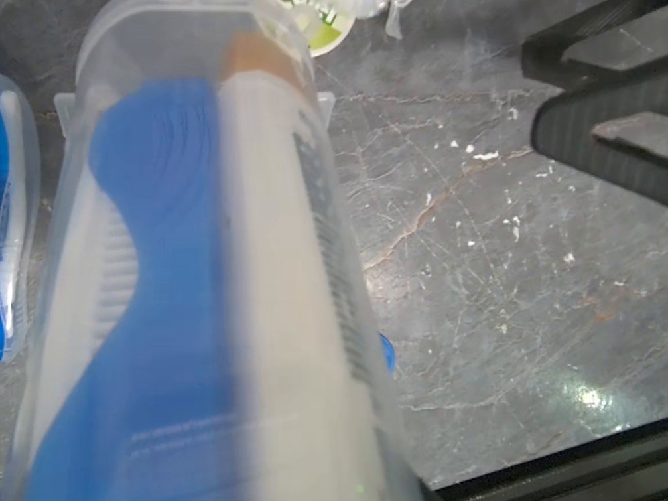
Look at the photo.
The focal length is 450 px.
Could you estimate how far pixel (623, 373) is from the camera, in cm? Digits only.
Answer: 32.5
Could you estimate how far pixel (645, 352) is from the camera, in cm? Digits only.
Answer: 32.8
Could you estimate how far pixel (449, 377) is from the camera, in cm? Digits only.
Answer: 27.1
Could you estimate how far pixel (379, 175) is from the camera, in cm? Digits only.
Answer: 22.2
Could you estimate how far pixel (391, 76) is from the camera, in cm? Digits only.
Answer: 21.3
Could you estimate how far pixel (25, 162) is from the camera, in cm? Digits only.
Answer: 14.3
